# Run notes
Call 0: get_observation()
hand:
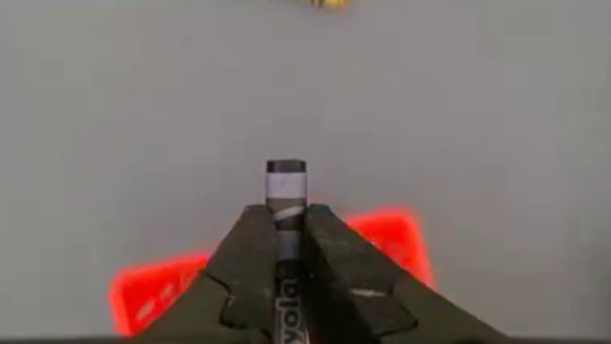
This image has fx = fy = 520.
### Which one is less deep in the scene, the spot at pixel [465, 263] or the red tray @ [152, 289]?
the red tray @ [152, 289]

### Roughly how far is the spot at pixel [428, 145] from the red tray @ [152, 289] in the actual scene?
13.5 centimeters

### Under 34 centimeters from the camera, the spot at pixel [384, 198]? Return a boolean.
true

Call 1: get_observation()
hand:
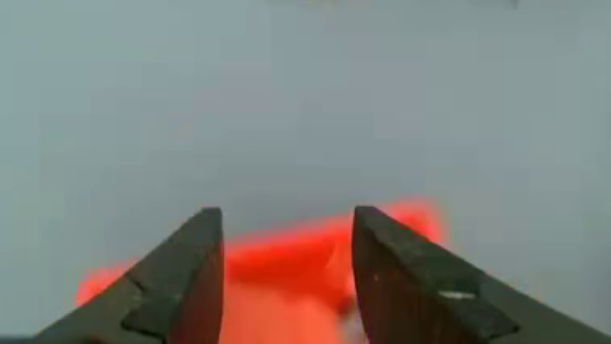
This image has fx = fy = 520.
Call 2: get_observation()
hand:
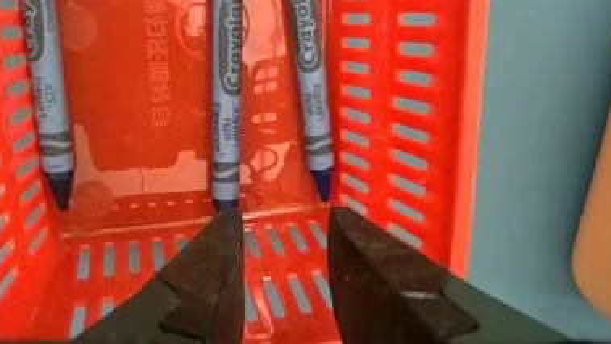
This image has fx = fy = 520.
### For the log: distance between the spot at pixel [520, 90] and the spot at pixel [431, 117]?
7.6 centimeters

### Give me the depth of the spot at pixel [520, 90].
18.7 centimeters

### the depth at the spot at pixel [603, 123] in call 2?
20.2 centimeters

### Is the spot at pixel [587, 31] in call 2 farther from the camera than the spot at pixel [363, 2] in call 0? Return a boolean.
false

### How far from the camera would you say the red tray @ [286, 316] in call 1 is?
21.5 centimeters

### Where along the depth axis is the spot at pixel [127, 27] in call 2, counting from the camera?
14.1 centimeters

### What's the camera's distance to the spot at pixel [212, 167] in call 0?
24.0 centimeters

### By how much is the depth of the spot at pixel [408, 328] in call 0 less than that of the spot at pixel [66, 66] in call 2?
7.5 centimeters

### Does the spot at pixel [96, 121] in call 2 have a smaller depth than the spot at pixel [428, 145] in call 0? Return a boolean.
true

